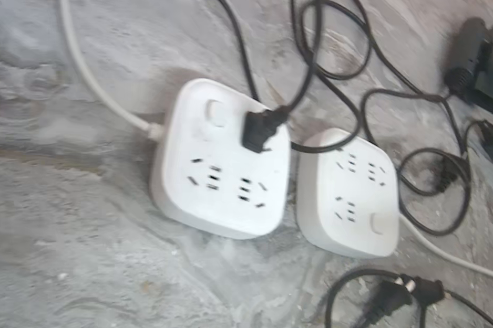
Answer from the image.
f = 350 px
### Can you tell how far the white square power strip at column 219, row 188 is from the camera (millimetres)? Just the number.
235

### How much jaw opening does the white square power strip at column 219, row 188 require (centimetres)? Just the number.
9.8

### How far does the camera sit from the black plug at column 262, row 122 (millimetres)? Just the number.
241

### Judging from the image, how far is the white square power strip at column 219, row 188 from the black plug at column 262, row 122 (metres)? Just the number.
0.051

